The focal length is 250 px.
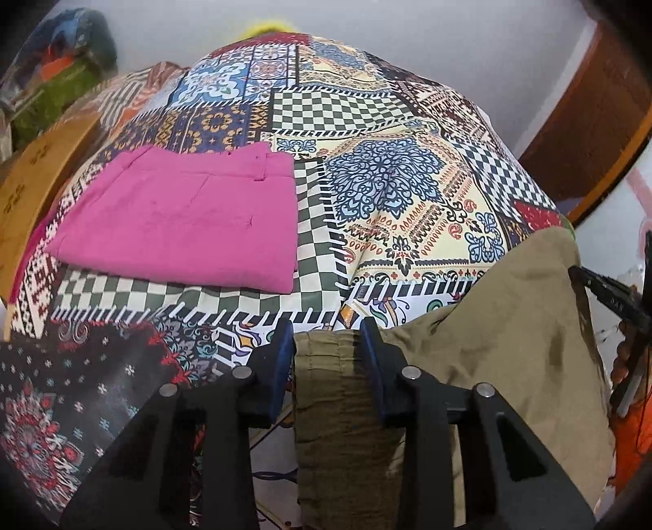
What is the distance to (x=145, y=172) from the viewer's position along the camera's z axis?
0.613ft

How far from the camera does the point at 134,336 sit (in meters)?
0.115

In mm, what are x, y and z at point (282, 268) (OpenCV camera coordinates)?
(-31, 4, 171)

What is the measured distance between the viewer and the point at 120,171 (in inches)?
7.05

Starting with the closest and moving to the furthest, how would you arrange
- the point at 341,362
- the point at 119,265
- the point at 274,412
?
1. the point at 274,412
2. the point at 341,362
3. the point at 119,265

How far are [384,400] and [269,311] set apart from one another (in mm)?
112

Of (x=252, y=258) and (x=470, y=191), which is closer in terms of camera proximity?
(x=252, y=258)

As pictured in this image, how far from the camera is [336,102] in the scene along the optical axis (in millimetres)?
328

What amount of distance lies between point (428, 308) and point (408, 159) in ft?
0.459

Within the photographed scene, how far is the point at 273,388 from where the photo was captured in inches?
2.81

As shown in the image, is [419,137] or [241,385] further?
[419,137]

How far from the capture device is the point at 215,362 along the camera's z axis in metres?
0.125

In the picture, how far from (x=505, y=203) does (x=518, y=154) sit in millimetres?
2216

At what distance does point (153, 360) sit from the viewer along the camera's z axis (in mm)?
110

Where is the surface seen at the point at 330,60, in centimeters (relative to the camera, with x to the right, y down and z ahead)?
(0.7, -38.5, 36.0)

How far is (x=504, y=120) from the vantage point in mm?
1374

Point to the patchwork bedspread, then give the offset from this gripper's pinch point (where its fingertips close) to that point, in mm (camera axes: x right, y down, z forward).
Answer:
(408, 192), offset (66, -93, 61)

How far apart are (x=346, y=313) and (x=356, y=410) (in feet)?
0.210
